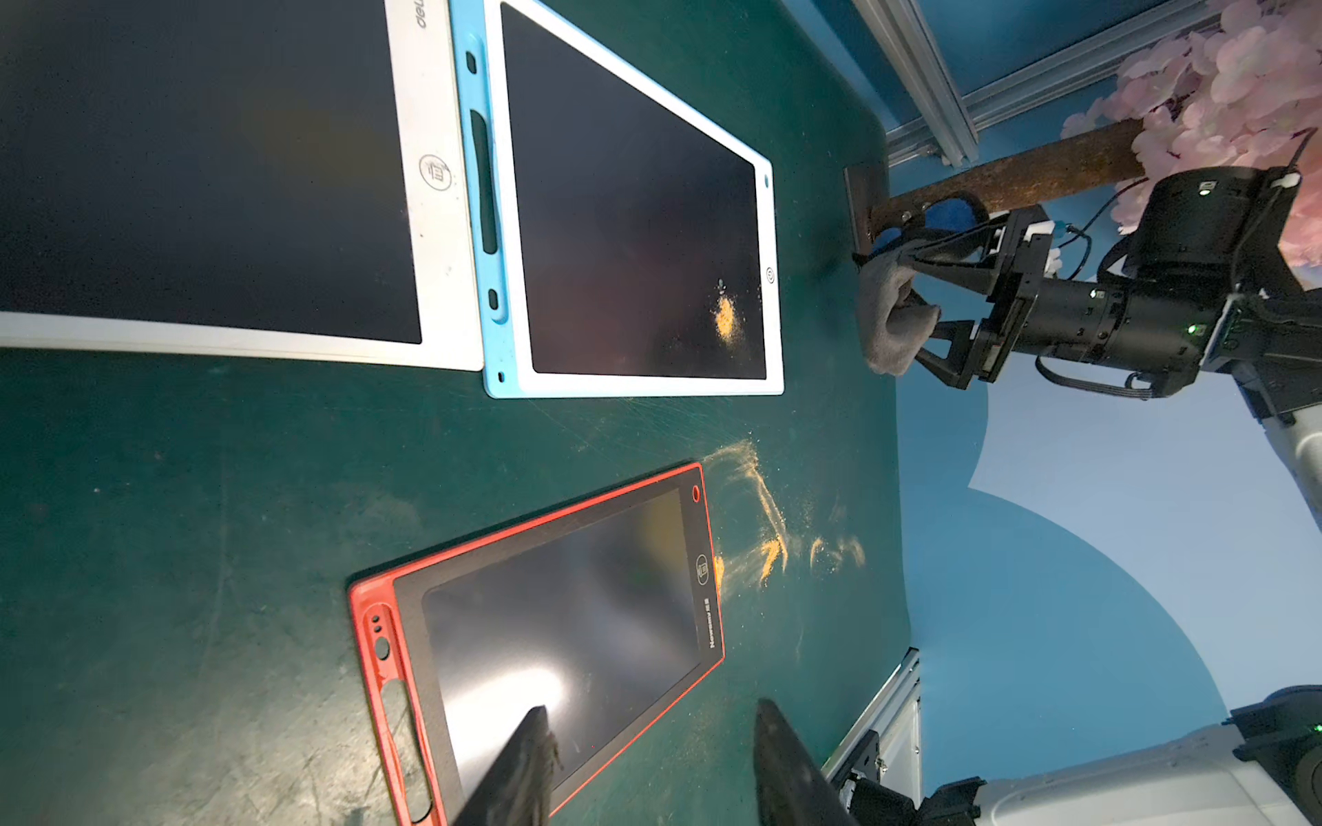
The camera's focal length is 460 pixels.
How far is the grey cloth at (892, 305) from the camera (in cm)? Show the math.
Physical span ≈ 9.7 cm
Edge pixels: (877, 256), (911, 363)
Span in pixels = sqrt((911 - 877)^2 + (363 - 256)^2) = 112 px
Distance from the camera = focal length * physical span / span in pixels = 460 * 9.7 / 112 = 39.8 cm
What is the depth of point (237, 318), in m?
0.152
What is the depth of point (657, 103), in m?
0.295
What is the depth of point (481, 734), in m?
0.211
